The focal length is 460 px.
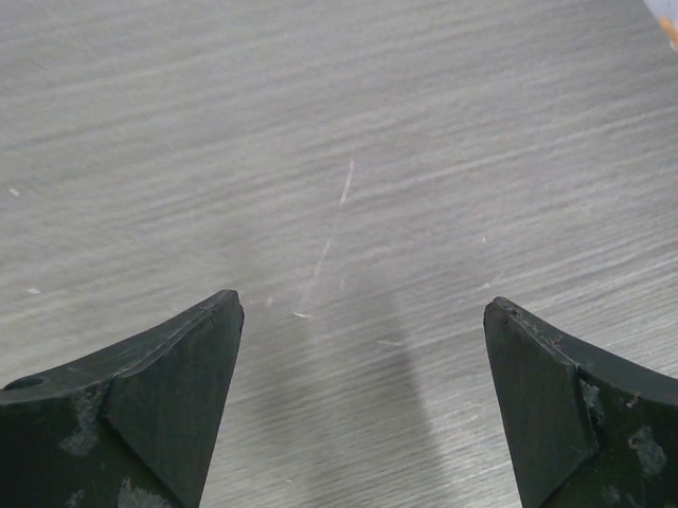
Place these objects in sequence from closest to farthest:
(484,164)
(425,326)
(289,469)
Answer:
(289,469) < (425,326) < (484,164)

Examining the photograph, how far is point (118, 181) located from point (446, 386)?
0.219 meters

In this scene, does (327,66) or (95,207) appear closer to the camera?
(95,207)

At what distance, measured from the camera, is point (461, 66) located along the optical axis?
0.974 ft

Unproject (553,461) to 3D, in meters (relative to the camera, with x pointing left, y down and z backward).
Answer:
(-0.045, 0.044, -0.093)

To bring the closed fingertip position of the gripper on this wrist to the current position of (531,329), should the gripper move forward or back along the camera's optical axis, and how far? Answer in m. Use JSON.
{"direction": "back", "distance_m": 0.039}

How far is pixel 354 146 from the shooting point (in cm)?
27.8

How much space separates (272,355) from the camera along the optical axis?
0.776 ft

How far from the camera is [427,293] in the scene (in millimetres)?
244

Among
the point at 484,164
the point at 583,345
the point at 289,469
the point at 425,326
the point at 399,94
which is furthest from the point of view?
the point at 399,94

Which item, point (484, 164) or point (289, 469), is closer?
point (289, 469)

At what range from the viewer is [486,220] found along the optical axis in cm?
25.7

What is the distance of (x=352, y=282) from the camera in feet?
0.814

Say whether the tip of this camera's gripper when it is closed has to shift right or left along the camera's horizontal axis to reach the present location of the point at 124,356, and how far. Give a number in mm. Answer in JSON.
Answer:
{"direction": "left", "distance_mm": 51}

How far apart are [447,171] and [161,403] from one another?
0.706 feet

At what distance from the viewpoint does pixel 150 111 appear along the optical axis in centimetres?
29.4

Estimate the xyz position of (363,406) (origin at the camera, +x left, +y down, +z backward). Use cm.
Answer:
(-1.3, 7.6, -22.5)

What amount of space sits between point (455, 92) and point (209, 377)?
240mm

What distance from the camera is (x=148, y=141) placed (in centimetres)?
28.5

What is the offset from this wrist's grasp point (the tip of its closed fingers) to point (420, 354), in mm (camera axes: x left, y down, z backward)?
(-35, 34, -84)

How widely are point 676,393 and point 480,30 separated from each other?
29.9cm

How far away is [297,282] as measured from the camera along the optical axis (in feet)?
0.819

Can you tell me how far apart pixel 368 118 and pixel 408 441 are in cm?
18.8

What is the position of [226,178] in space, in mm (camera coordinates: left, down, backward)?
(66, -44, -274)

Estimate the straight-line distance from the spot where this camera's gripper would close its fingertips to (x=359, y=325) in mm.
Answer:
93

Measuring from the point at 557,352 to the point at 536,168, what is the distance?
20.2 centimetres
